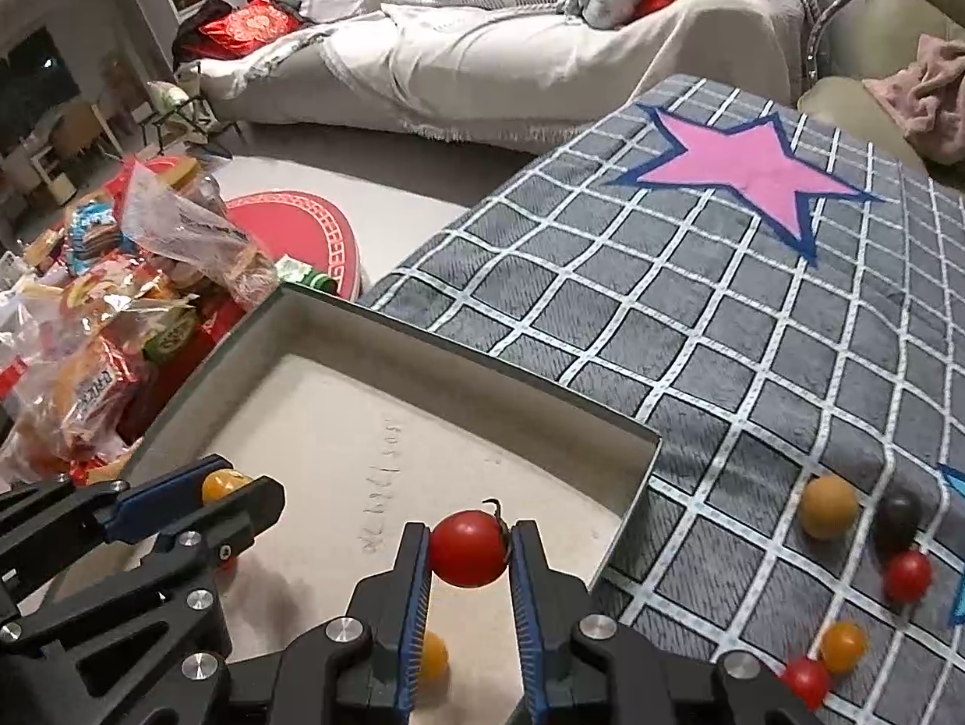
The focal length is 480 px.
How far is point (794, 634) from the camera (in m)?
0.139
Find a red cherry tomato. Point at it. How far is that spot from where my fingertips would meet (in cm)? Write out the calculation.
Where the fingertips would meet: pixel (470, 550), depth: about 12.9 cm
Red cherry tomato: pixel (470, 548), depth: about 11.0 cm
Forward = object depth - fingertip depth = 11.0 - 12.9 = -1.9 cm
Right of the fingertips: about 0.0 cm
Down from the fingertips: about -0.6 cm
Distance = sqrt(forward^2 + right^2 + down^2) = sqrt((-1.9)^2 + 0.0^2 + (-0.6)^2) = 2.0 cm
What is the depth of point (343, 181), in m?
1.501
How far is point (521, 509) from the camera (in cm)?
18.8
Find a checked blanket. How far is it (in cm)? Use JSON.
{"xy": [751, 352], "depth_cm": 20.9}
